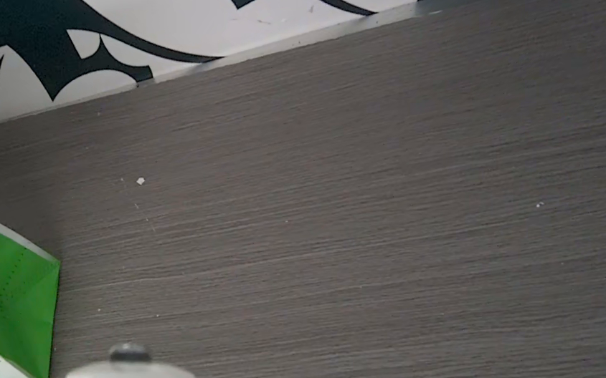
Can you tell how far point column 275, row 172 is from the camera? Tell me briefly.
43.6 cm or so.
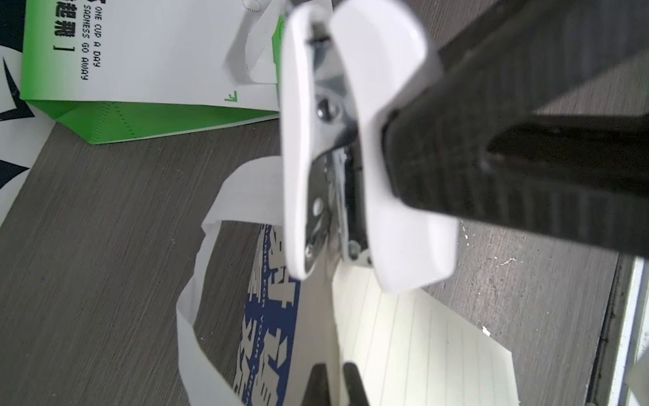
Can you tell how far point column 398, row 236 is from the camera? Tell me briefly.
6.4 cm or so.
